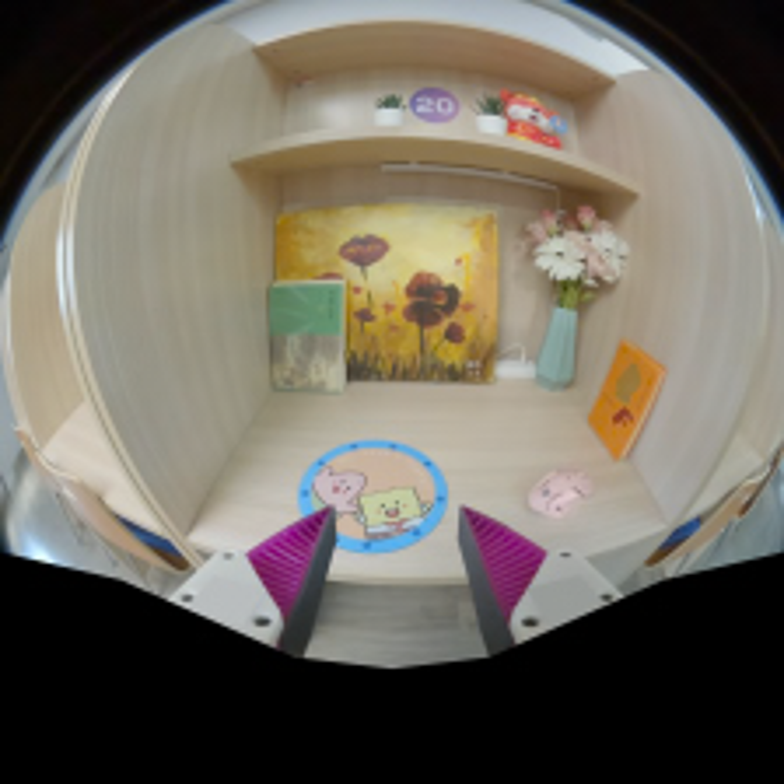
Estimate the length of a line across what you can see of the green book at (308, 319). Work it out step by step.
Real size ≈ 23.6 cm
Edges: (308, 281), (308, 390)
Apparent size = 390 - 281 = 109 px
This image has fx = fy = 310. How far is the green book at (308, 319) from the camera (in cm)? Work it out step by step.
Distance = focal length * real size / apparent size = 310 * 23.6 / 109 = 67.1 cm
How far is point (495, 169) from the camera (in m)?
0.498
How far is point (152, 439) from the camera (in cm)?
28.2
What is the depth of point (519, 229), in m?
0.605
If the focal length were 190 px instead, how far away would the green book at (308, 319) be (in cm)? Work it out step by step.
Distance = focal length * real size / apparent size = 190 * 23.6 / 109 = 41.1 cm
